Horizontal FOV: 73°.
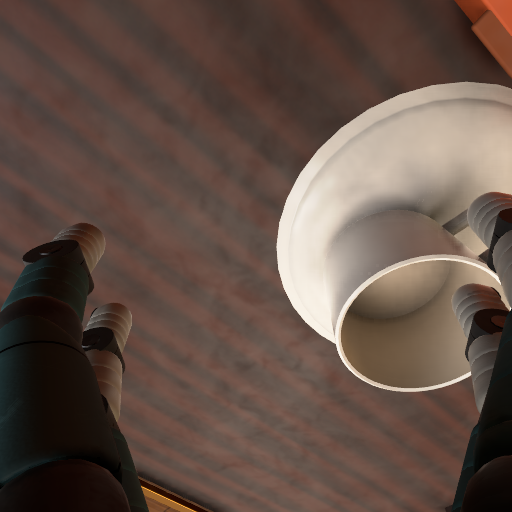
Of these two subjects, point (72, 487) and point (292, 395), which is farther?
point (292, 395)

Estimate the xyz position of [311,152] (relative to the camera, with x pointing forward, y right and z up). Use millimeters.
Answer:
(269, 43, 80)

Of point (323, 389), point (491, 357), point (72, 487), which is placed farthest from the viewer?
point (323, 389)

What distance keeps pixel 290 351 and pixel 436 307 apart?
14.9 centimetres

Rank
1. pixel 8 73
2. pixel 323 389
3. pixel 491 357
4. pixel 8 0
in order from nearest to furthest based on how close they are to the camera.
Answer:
pixel 491 357 → pixel 8 0 → pixel 8 73 → pixel 323 389

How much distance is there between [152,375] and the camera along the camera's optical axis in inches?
15.36

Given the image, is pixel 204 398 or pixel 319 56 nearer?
pixel 319 56

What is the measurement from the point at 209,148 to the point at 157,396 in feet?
0.96

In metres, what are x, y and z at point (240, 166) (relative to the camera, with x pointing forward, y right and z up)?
(0.277, -0.012, 0.071)

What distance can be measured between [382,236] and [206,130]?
0.497ft

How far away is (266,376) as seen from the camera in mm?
383

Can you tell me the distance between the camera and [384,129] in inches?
9.86

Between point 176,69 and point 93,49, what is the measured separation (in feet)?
0.19

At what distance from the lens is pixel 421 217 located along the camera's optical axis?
0.831 ft

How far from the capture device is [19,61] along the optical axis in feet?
0.81

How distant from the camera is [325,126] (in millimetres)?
260

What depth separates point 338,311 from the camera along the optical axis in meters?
0.22

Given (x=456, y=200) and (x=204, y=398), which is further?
(x=204, y=398)

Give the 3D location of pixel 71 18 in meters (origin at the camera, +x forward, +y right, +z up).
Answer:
(0.235, -0.125, 0.161)

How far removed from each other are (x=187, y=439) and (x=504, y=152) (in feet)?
1.48

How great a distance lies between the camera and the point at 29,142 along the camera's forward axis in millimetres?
275

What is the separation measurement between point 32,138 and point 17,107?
0.91 inches

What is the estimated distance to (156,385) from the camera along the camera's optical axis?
39.7 cm
